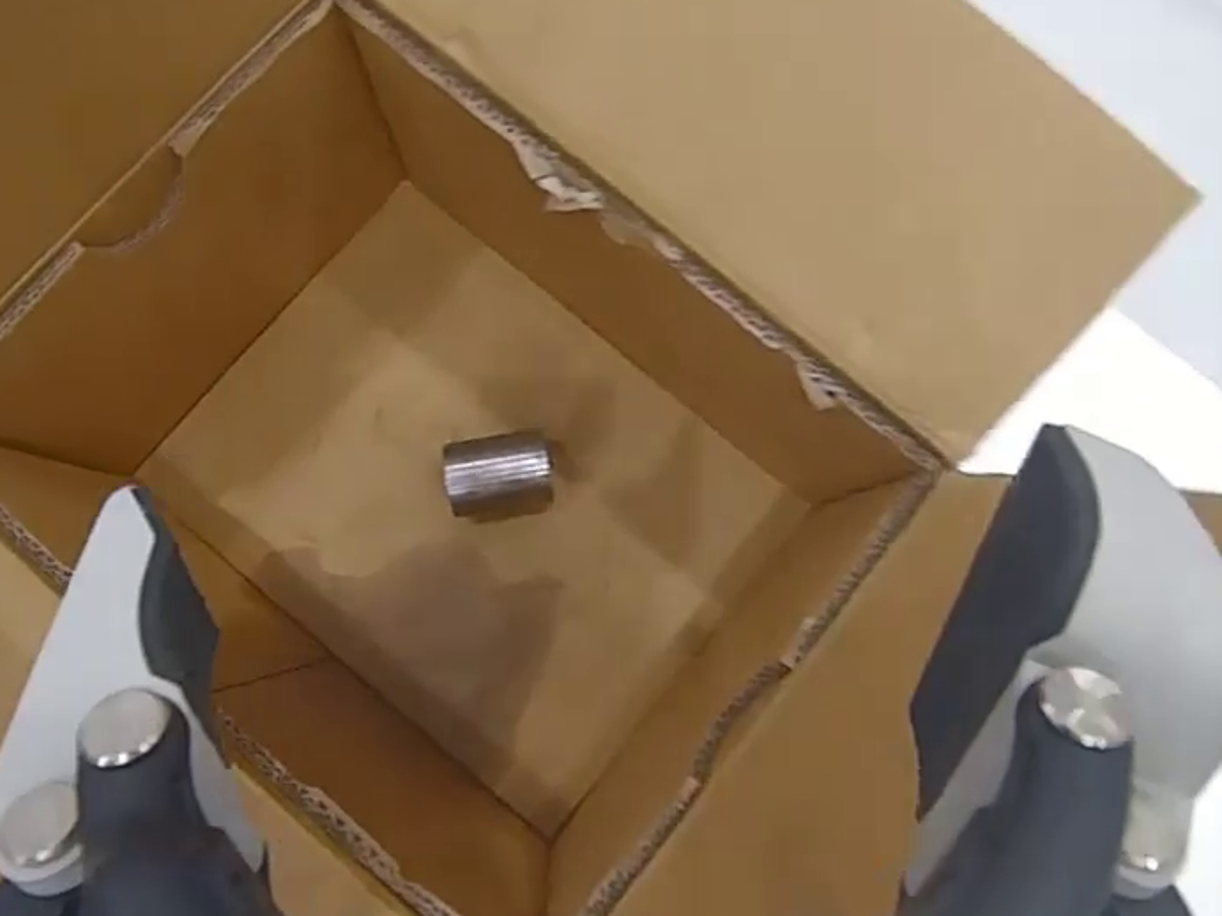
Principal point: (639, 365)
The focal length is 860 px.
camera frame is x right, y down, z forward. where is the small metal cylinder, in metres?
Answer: (-0.064, 0.041, 0.419)
